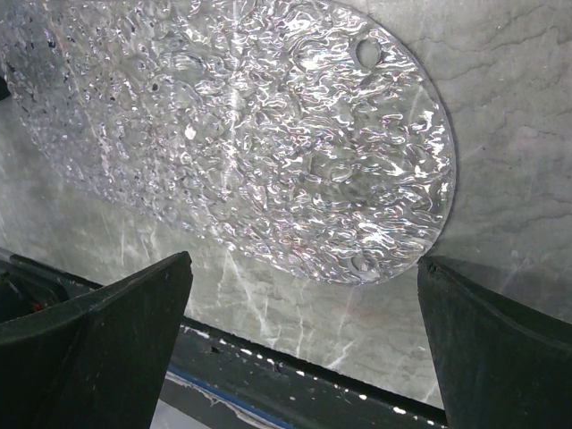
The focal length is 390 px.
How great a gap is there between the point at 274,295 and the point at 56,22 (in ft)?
0.617

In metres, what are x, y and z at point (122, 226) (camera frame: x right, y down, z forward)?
(-0.112, 0.008, 0.278)

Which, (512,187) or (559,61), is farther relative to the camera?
(512,187)

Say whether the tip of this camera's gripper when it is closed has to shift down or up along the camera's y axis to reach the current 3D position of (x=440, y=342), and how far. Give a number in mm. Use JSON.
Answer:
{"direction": "down", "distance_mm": 22}

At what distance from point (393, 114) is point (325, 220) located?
0.183 feet

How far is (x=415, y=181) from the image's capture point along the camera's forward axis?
134 millimetres

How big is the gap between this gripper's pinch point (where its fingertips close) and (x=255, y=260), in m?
0.064

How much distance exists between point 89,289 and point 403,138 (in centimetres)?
33.7

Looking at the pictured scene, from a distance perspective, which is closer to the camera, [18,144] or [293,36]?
[293,36]

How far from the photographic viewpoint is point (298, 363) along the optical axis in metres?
0.229

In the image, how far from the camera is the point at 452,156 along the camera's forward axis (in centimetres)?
12.3

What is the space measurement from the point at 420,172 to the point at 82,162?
22.9cm

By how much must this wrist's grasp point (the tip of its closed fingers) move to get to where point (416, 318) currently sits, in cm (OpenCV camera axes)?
(4.9, 2.7, 1.3)

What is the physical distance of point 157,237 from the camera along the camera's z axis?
25.7 centimetres

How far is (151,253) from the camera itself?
0.272 metres

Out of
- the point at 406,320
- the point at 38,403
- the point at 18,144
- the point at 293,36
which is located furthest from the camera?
the point at 18,144

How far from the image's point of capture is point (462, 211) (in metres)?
0.129

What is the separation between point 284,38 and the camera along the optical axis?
14.0cm

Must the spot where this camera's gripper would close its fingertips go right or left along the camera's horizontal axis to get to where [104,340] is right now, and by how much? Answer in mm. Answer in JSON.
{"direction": "left", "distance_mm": 48}

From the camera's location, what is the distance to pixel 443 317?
0.112 m

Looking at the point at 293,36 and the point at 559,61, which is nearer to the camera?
the point at 559,61

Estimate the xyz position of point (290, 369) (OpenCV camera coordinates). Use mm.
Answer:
(3, 94, 235)

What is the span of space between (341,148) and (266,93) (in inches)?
1.50

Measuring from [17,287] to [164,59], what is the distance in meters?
0.400

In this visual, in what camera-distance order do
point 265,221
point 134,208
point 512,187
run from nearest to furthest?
point 512,187 < point 265,221 < point 134,208

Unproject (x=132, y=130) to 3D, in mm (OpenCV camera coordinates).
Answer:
(-84, -46, 220)

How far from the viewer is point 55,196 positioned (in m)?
0.322
